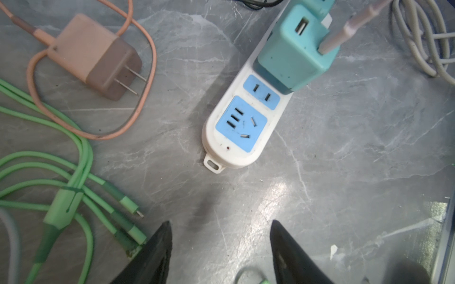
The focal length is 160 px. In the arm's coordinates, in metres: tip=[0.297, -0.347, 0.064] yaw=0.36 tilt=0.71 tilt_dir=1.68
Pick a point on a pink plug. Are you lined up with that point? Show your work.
Pink plug: at (95, 56)
Where the gripper would land if lowered vertically: (211, 212)
Gap right in the picture: about -0.091 m
Gap up in the picture: about 0.110 m
Picture right, in the arm's axes = (cos(yaw), sin(yaw)) = (cos(0.36), sin(0.36)) = (0.936, 0.352)
Picture up, in the arm's axes = (-sin(yaw), cos(yaw)) = (-0.352, 0.936)
Move = gap right * picture right + gap up * picture up = -0.091 * (0.936, 0.352) + 0.110 * (-0.352, 0.936) = (-0.124, 0.071) m
Target = tip + move = (0.297, -0.347) + (-0.124, 0.071) = (0.173, -0.276) m
Length of the move = sqrt((-0.124)^2 + 0.071^2) = 0.143 m
Lined up (within 0.02 m)? 0.143 >= 0.02, so no
